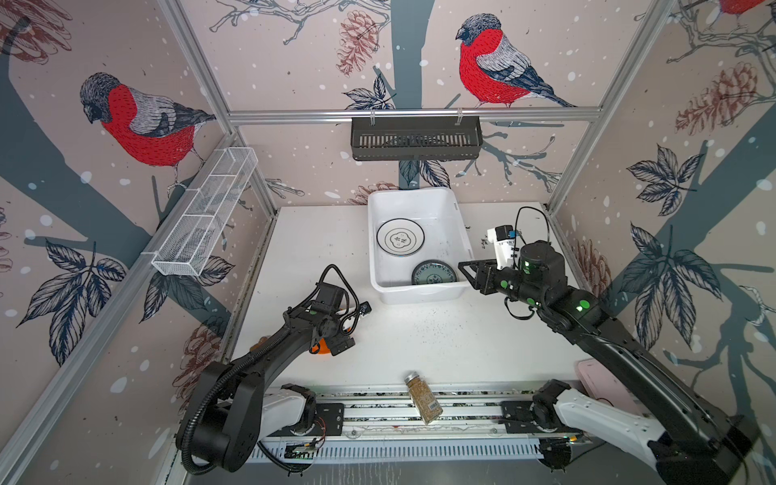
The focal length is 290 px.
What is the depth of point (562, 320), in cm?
48.7
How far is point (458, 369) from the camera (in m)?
0.837
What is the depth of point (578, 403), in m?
0.606
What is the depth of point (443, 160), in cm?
111.9
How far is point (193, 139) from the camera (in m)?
0.831
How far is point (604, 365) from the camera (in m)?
0.471
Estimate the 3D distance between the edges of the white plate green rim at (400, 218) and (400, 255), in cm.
16.1
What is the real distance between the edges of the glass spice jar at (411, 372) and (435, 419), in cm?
11.7
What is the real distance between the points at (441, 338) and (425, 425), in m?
0.233
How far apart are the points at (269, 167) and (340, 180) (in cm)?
26.9
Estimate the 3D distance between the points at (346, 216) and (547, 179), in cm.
82.4
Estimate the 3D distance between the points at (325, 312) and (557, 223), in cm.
103.3
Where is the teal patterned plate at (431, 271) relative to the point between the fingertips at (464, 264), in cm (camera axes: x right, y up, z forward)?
-4.1, -5.7, 31.1
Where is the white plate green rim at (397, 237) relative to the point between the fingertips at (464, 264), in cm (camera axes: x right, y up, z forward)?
-16.2, 6.2, 40.3
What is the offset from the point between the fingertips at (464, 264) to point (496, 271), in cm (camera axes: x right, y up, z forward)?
4.8, -0.4, -9.2
